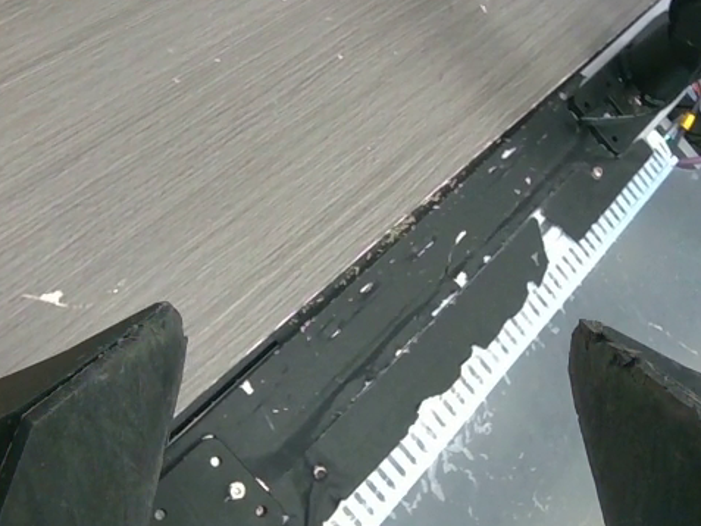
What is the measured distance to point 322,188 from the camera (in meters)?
0.46

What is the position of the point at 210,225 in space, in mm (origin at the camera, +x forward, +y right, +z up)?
(424, -91, 25)

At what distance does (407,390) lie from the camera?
43.7 cm

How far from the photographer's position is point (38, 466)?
0.296ft

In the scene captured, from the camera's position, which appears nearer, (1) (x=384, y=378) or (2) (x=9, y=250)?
(2) (x=9, y=250)

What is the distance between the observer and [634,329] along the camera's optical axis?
51.8 centimetres

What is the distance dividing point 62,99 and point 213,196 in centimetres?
11.1

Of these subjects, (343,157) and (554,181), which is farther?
(554,181)

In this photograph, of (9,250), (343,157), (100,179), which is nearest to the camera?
(9,250)

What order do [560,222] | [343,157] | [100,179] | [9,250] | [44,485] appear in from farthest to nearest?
[560,222]
[343,157]
[100,179]
[9,250]
[44,485]

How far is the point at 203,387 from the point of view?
39.6 cm

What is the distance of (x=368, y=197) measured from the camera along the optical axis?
1.539 feet

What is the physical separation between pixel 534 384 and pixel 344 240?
0.18m

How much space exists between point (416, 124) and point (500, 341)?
182mm

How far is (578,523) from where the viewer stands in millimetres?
455

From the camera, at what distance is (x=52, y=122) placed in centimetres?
40.6

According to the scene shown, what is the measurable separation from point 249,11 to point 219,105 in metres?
0.08

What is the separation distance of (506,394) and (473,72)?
0.27 metres

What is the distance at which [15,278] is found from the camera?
1.239ft

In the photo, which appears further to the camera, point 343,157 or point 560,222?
point 560,222

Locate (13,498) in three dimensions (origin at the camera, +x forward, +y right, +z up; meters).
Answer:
(0.084, -0.043, -0.030)

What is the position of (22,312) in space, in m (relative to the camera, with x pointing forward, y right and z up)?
(0.374, -0.186, -0.028)

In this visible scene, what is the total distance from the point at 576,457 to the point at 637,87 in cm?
34.5
